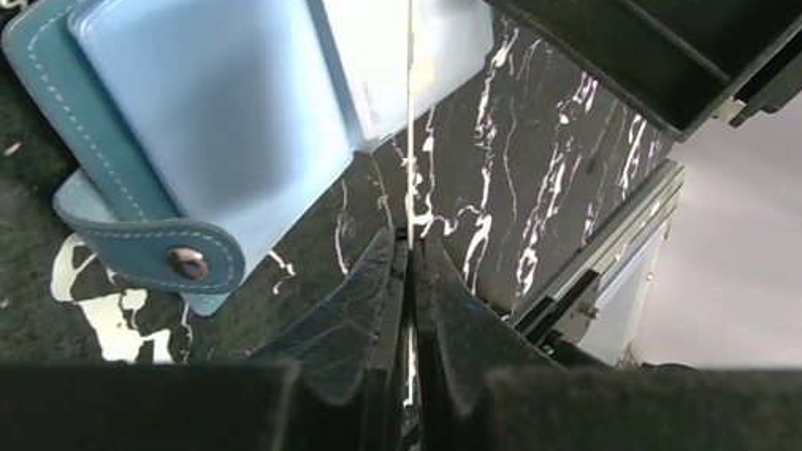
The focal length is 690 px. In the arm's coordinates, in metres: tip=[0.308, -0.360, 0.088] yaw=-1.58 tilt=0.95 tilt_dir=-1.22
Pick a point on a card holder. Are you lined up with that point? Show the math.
Card holder: at (210, 59)
Going straight down, the gripper lands at: (230, 156)
Error right in the image: about -0.001 m
Error up in the image: about 0.028 m
Image right, in the arm's axes = (cos(yaw), sin(yaw)) = (cos(-1.58), sin(-1.58)) = (-0.009, -1.000)
Image up, in the arm's axes = (-sin(yaw), cos(yaw)) = (1.000, -0.009)
Move = error right * image right + error up * image up = -0.001 * (-0.009, -1.000) + 0.028 * (1.000, -0.009) = (0.028, 0.001) m
New position = tip + move = (0.308, -0.360) + (0.028, 0.001) = (0.336, -0.359) m
Length of the move = sqrt(0.028^2 + 0.001^2) = 0.028 m
Lined up (within 0.02 m)? 0.028 >= 0.02, so no
